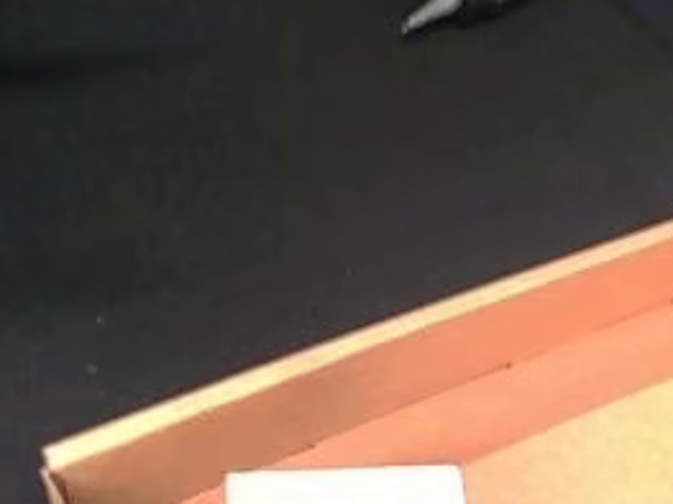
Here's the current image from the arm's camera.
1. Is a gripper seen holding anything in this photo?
No gripper can be clearly made out in the photo, so nothing is seen being held.
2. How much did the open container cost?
The photo can't show what the container cost, so I can't tell.
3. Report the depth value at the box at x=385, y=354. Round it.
approx. 25 cm
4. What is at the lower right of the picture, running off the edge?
It is part of an open, shallow box or tray with an orange-tan inside.
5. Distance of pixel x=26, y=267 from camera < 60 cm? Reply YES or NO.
YES
